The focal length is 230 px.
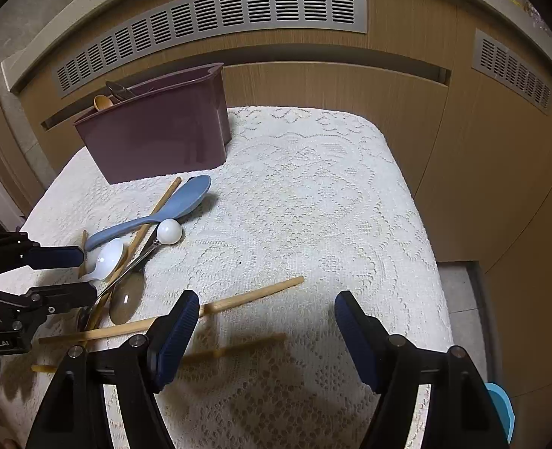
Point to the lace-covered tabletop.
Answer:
[324, 210]

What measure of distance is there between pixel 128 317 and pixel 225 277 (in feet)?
0.27

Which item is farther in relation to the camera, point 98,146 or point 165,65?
point 165,65

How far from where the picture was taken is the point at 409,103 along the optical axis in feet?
0.93

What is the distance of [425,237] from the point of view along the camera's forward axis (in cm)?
17.1

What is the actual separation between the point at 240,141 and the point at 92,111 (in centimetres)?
21.2

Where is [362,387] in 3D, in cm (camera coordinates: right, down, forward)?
(5.2, 9.4, 10.4)

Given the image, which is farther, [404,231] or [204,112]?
[204,112]

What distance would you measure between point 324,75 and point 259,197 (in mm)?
222

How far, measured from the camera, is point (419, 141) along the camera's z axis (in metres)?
0.33

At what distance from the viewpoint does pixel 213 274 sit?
16.1 cm

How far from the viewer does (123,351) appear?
6.1 cm

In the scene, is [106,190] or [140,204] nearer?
[140,204]

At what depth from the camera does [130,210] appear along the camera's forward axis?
213 mm

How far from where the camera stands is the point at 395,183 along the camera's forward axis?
21.5 cm

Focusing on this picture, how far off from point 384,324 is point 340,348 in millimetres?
33

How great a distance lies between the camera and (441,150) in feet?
1.08

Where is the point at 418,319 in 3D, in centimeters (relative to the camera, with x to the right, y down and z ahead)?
(9.7, 6.3, 12.6)
